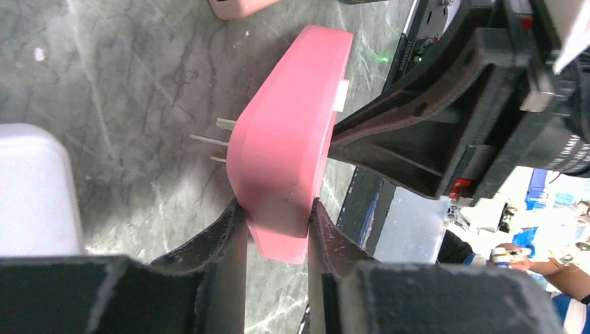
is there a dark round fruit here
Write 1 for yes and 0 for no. 0
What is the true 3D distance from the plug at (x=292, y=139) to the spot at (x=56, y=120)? ~3.6 inches
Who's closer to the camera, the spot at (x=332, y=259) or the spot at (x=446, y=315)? The spot at (x=446, y=315)
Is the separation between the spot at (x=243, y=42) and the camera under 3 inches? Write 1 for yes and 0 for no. 0
